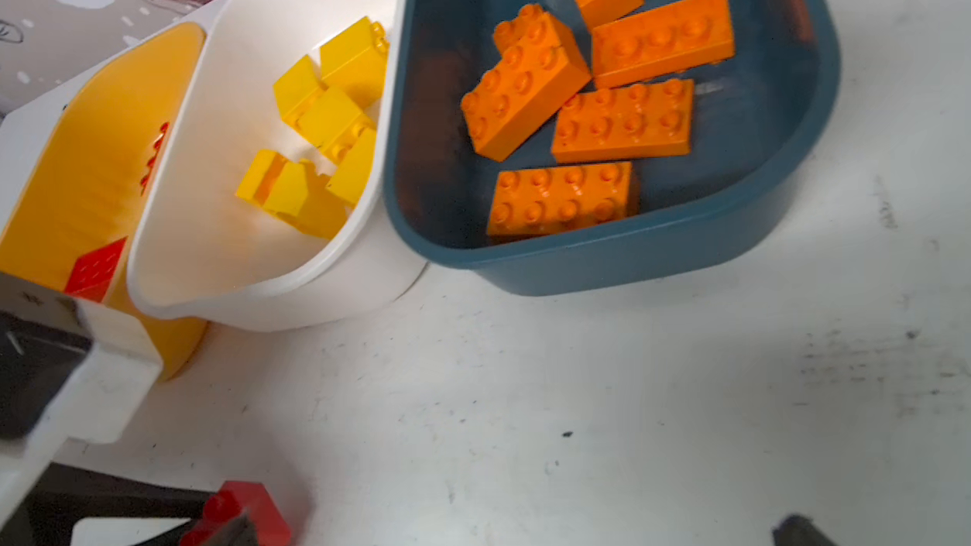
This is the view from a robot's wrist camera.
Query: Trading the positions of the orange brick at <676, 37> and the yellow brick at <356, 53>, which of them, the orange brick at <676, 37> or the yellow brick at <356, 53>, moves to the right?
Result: the yellow brick
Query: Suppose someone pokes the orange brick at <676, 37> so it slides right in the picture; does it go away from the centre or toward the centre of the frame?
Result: away from the centre
